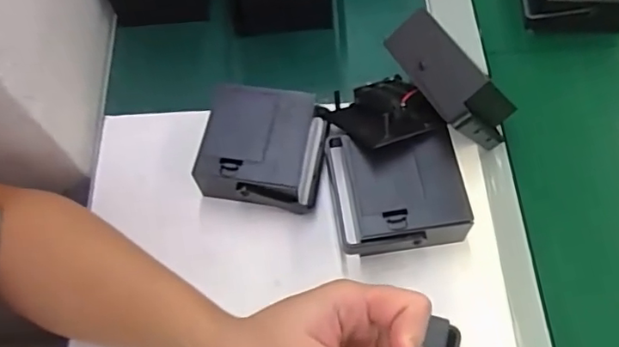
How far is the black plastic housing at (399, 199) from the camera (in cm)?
42.2
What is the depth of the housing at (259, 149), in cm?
44.5
